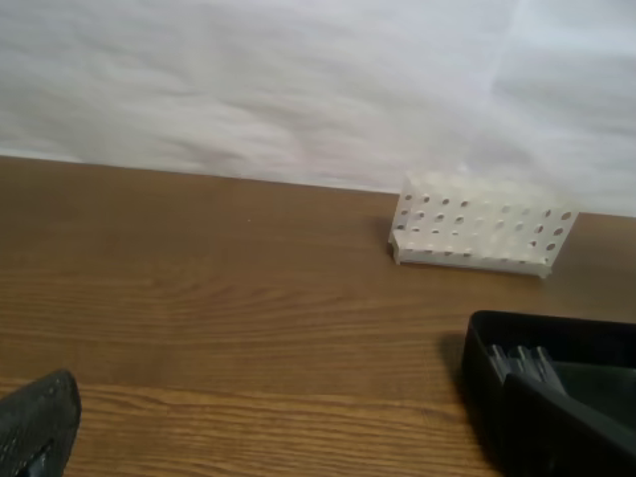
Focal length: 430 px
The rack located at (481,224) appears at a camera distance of 18.7 in.
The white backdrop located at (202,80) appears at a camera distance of 21.7 in.
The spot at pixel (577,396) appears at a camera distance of 13.7 in.
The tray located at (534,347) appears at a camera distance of 14.6 in.
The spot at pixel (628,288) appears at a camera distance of 20.3 in.
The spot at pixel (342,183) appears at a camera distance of 25.4 in.
